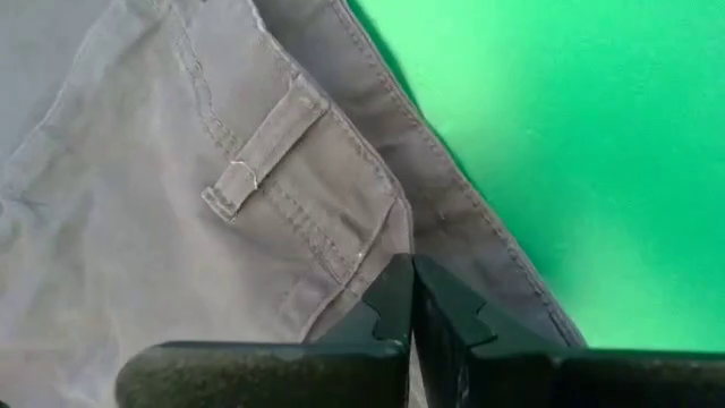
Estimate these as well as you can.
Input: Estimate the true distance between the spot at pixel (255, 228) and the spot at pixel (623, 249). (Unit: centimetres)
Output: 12.3cm
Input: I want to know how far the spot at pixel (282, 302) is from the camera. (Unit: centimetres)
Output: 13.9cm
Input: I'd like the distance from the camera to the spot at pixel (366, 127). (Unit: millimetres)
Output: 126mm
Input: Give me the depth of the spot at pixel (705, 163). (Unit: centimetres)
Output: 9.9cm
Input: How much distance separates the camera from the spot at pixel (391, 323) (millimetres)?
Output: 64mm
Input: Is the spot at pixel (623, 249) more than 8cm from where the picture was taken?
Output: Yes
